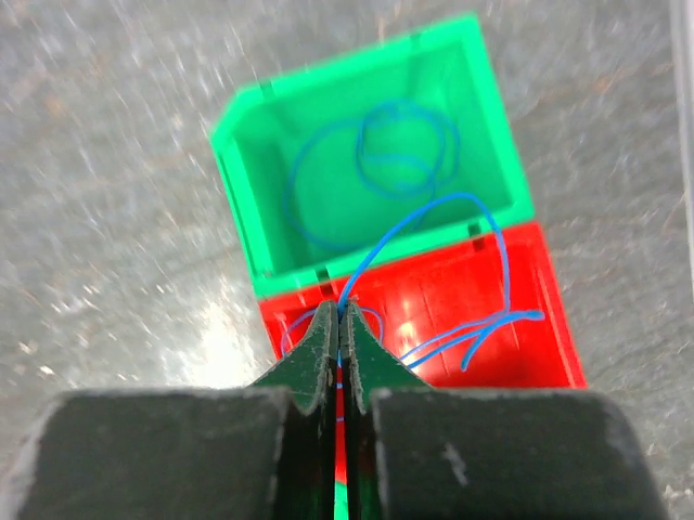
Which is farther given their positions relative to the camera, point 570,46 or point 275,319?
point 570,46

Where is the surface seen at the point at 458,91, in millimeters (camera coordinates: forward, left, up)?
(273, -73, 109)

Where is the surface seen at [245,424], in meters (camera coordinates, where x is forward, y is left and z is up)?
(0.039, 0.009, -0.015)

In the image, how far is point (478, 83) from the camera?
0.776ft

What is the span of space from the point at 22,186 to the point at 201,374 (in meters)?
0.212

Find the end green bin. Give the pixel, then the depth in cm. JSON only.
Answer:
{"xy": [476, 107], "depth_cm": 24.8}

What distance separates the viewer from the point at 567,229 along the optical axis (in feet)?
1.012

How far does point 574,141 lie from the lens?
308mm

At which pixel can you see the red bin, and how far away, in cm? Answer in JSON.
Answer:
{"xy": [531, 356], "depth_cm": 29.4}

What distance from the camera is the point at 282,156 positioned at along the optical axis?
32.3cm

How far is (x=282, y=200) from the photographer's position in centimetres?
32.4

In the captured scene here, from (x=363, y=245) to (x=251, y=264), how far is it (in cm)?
8.7

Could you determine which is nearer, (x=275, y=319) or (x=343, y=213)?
(x=275, y=319)

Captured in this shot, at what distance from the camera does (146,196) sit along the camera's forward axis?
13.09 inches

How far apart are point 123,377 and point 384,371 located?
31.7cm

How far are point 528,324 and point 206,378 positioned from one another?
0.241m

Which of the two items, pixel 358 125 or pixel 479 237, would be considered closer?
pixel 479 237

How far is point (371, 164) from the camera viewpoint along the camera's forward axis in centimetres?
32.0

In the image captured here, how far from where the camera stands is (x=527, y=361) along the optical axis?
303 mm

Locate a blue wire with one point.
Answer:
(420, 211)
